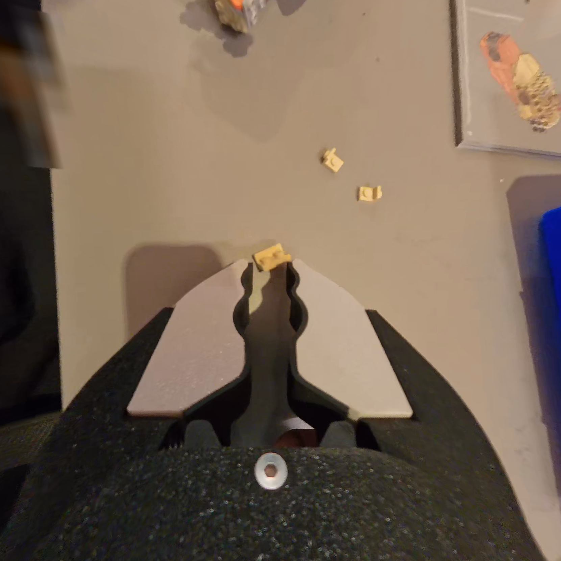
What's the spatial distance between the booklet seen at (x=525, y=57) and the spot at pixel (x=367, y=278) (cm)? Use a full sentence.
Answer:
The distance from the booklet seen at (x=525, y=57) to the spot at pixel (x=367, y=278) is 19.2 cm.
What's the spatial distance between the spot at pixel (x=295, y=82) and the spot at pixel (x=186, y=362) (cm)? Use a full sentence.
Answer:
The distance from the spot at pixel (x=295, y=82) to the spot at pixel (x=186, y=362) is 17.1 cm.
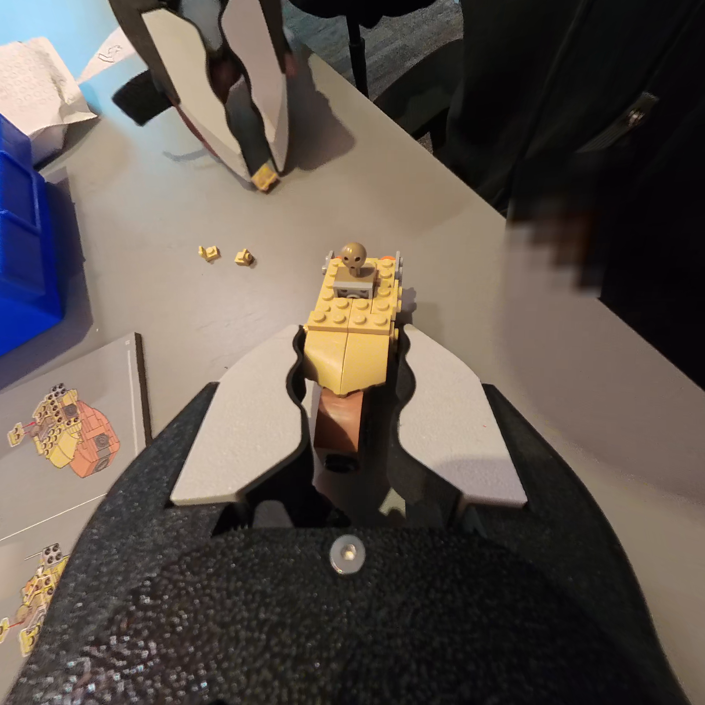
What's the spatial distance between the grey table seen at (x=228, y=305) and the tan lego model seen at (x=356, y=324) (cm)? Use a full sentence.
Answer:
The distance from the grey table seen at (x=228, y=305) to the tan lego model seen at (x=356, y=324) is 11.7 cm.
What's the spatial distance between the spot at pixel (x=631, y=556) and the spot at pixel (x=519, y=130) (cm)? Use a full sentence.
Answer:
The distance from the spot at pixel (x=631, y=556) to the spot at pixel (x=519, y=130) is 22.8 cm.
